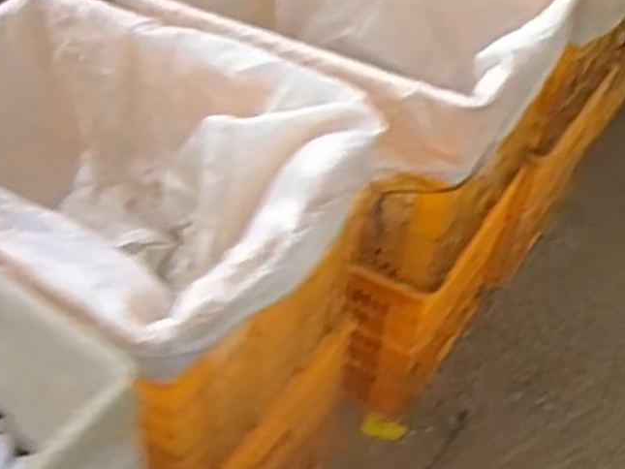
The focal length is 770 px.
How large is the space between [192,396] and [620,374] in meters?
1.253

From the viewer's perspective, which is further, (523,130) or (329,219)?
(523,130)

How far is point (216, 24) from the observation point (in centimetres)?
124.9

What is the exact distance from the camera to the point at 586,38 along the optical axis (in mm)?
1503

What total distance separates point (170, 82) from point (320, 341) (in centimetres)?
48.2

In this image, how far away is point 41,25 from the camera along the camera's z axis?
1.258 metres

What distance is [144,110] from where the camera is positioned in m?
1.313

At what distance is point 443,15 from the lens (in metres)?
1.547

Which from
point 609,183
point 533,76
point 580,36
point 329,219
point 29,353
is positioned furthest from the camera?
point 609,183

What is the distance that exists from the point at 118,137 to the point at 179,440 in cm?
66.0

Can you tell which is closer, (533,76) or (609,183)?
(533,76)

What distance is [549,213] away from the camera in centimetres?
217.3

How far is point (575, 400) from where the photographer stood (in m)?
1.780

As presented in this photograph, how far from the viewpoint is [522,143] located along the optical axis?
5.235 ft

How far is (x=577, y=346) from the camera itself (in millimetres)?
1883

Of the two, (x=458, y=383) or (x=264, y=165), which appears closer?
(x=264, y=165)

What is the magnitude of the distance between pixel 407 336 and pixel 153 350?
76.1 cm

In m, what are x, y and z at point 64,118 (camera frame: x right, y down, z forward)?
(-0.441, -0.207, 1.348)

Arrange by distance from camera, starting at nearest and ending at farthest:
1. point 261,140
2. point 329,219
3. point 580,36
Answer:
point 329,219 → point 261,140 → point 580,36

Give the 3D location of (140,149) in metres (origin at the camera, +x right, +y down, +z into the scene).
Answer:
(-0.313, -0.155, 1.396)

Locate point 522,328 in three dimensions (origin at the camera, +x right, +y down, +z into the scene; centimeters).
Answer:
(49.8, 22.5, 190.1)

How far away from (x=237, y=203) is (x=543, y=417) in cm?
98.0

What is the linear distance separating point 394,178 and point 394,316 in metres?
0.335
